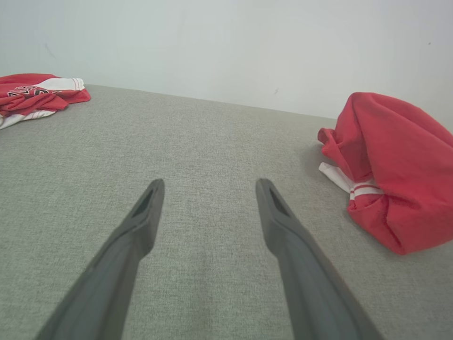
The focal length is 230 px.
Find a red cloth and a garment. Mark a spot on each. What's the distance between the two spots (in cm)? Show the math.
Red cloth: at (390, 145), depth ≈ 21.0 cm
Garment: at (9, 102), depth ≈ 26.9 cm
Difference across the image ≈ 42.4 cm
Depth difference = 26.9 − 21.0 = 5.9 cm
Total distance = √(difference across the image² + depth difference²) = √(42.4² + 5.9²) = 42.8 cm
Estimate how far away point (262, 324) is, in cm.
15.7
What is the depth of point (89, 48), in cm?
54.8
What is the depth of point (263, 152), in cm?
30.1
